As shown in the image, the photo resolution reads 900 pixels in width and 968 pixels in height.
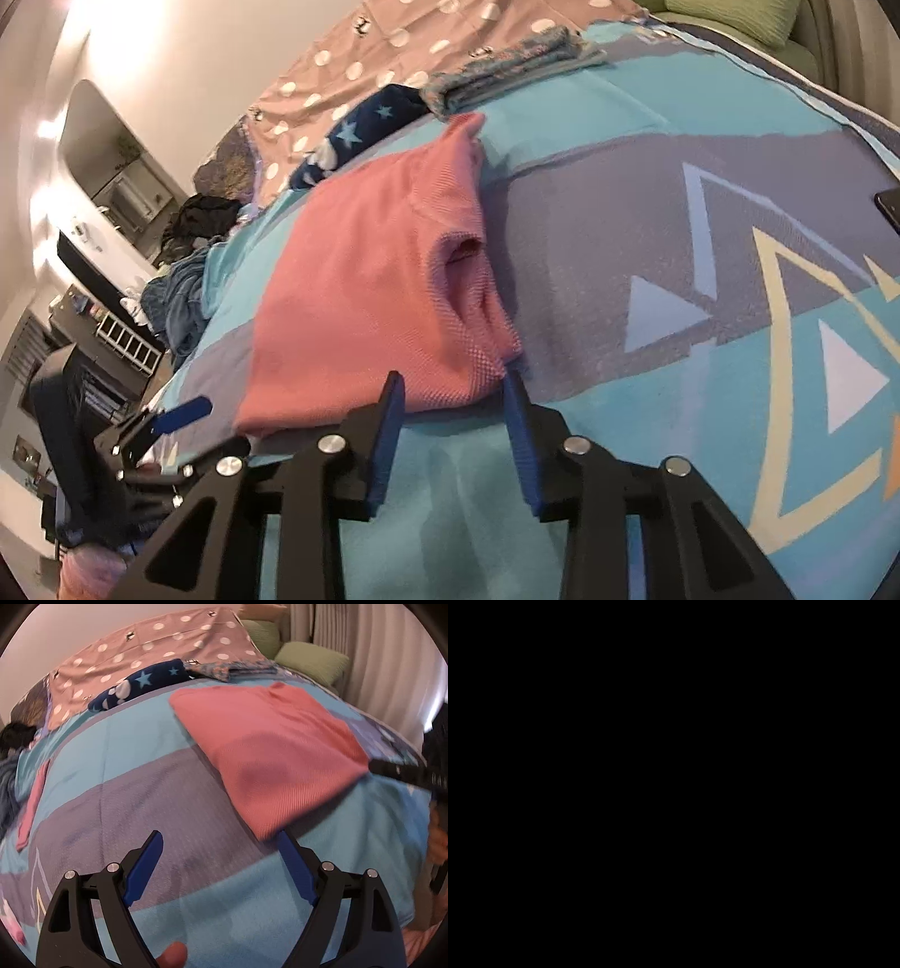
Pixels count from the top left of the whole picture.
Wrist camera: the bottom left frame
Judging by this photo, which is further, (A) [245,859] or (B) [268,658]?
(B) [268,658]

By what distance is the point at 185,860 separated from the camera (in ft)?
0.398

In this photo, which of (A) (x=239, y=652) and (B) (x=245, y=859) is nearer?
(B) (x=245, y=859)

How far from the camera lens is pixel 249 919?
0.295 feet

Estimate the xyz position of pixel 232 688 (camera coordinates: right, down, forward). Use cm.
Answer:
(1.7, -16.4, 25.9)

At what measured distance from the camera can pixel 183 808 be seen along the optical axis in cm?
15.3

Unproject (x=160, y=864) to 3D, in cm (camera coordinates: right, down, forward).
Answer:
(-4.8, 6.1, 11.9)

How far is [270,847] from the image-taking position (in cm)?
12.5

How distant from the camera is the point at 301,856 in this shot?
3.04 inches

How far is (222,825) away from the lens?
14.1 centimetres

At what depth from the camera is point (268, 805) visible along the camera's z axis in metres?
0.127

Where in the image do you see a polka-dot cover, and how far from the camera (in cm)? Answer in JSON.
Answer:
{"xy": [140, 652], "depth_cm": 72.1}

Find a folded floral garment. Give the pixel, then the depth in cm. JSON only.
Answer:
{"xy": [224, 668], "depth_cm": 35.5}

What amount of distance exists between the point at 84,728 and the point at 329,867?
518mm

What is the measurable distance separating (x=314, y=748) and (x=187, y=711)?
0.512 feet

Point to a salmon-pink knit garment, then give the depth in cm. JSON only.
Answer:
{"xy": [268, 737], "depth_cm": 15.3}

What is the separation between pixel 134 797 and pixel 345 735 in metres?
0.253

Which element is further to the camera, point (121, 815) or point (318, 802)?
point (121, 815)

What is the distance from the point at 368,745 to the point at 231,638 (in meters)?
1.127

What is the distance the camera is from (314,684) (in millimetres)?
530
